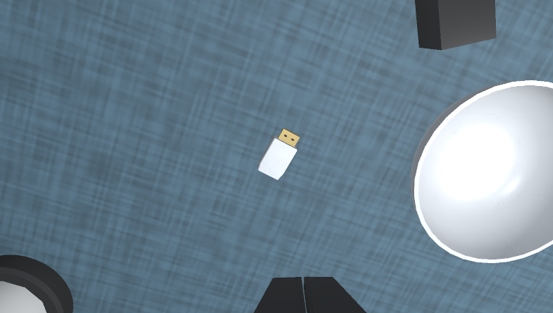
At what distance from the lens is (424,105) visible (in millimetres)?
300

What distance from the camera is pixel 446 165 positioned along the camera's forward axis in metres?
0.312

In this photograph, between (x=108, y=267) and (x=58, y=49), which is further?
(x=108, y=267)

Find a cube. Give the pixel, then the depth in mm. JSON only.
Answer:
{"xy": [456, 16], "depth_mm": 246}

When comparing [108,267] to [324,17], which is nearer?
[324,17]

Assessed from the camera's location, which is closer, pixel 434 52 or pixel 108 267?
pixel 434 52

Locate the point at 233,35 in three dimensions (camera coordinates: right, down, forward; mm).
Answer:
(-31, -85, 275)

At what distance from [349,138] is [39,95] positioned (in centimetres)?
23.1

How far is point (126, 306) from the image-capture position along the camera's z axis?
13.36 inches

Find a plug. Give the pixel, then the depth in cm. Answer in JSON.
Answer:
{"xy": [278, 154], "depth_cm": 29.4}

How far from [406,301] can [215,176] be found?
207 millimetres

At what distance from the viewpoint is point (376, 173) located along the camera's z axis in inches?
12.39

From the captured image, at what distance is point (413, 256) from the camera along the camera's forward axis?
34.1 cm

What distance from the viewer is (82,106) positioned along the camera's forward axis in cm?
28.4

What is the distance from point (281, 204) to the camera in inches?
12.52

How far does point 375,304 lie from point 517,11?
0.261 meters

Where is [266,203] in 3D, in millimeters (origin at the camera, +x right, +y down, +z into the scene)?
(-8, 38, 317)

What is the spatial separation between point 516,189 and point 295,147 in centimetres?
18.2

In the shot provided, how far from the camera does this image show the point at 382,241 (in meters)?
0.335

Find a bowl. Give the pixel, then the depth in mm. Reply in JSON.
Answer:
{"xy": [499, 172], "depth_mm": 317}
